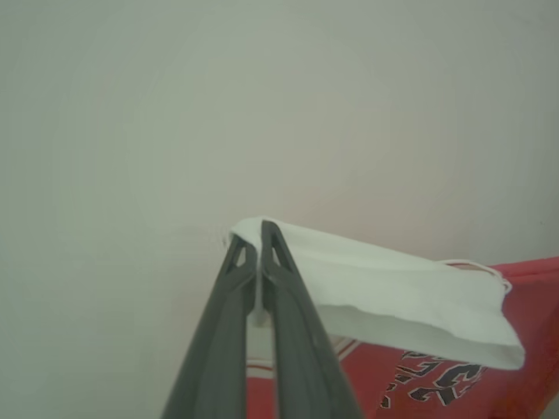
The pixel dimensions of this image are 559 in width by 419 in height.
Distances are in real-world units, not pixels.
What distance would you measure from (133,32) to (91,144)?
3.64 inches

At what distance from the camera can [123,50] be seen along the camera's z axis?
0.670 ft

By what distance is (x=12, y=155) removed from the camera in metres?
0.181

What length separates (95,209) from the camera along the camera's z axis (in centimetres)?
21.4

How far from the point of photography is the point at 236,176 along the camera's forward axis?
0.262m

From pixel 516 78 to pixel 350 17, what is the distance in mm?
218

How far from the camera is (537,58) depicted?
346mm

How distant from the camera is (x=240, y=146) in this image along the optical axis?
0.844 feet

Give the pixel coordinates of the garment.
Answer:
[542,326]

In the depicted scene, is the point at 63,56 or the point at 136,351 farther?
the point at 136,351

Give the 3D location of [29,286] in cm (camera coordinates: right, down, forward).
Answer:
(-20.3, 6.3, 19.9)

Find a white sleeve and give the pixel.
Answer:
(397, 296)

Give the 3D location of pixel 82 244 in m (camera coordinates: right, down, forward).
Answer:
(-0.163, 0.029, 0.213)

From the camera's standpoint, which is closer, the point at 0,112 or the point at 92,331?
the point at 0,112

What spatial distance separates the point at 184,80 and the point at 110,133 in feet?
0.245

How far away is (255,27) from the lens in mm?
236

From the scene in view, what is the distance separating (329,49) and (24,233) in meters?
0.298

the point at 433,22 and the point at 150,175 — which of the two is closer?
the point at 150,175

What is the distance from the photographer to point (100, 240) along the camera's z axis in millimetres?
219
